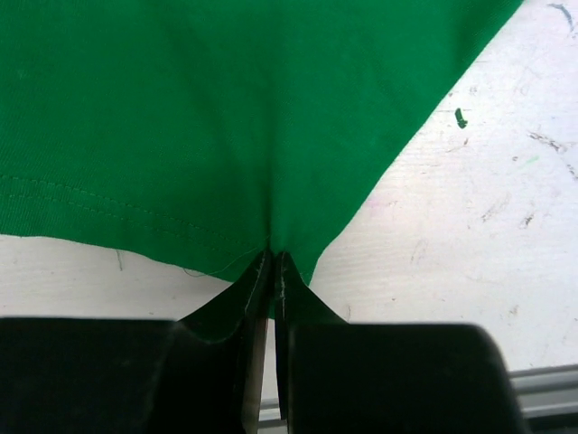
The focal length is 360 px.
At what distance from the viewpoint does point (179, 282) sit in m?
0.16

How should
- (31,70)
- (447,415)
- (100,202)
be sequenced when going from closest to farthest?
1. (447,415)
2. (31,70)
3. (100,202)

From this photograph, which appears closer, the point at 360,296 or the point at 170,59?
the point at 170,59

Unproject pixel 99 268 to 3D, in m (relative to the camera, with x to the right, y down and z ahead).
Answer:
(-0.080, 0.019, 0.149)

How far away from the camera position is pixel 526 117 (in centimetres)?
13.7

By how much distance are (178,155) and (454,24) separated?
0.11 m

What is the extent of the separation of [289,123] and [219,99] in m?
0.03

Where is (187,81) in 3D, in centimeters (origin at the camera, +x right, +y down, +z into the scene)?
(-3.5, -4.9, 12.2)

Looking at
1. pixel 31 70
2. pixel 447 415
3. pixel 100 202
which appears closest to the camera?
pixel 447 415

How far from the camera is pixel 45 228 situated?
136mm

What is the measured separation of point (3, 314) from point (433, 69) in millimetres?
204

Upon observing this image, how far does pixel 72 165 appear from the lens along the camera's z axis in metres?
0.13

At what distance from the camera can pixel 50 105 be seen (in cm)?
12.1

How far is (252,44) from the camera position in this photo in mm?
117

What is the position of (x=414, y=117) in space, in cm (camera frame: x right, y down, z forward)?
(4.8, -4.0, 13.4)

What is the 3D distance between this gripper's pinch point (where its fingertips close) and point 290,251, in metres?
0.009

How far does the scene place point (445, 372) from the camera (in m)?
0.03

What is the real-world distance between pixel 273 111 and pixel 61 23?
0.07 m

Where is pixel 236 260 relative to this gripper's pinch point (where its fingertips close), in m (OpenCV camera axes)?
(-0.017, 0.000, 0.006)

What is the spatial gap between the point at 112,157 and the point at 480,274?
172 mm

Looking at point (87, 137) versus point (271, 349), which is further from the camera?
point (87, 137)

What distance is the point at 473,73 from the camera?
0.13m

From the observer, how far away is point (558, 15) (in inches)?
4.78

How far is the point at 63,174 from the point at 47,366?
122 millimetres

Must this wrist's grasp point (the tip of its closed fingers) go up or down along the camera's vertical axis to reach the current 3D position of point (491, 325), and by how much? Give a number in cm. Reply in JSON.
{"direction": "down", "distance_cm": 4.0}

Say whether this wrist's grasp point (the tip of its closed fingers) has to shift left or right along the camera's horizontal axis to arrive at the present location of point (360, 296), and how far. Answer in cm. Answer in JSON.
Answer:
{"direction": "right", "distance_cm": 4.1}

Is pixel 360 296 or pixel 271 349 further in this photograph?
pixel 360 296
